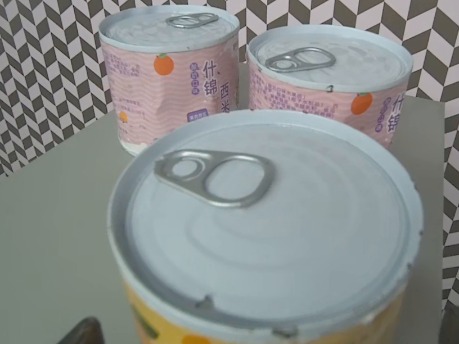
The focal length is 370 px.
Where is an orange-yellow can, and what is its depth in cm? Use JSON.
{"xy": [268, 215], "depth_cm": 8.5}
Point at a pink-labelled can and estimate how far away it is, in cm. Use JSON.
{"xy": [335, 72], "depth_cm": 16.0}
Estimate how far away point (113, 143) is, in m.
0.22
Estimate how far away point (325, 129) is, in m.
0.12
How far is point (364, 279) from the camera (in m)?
0.07
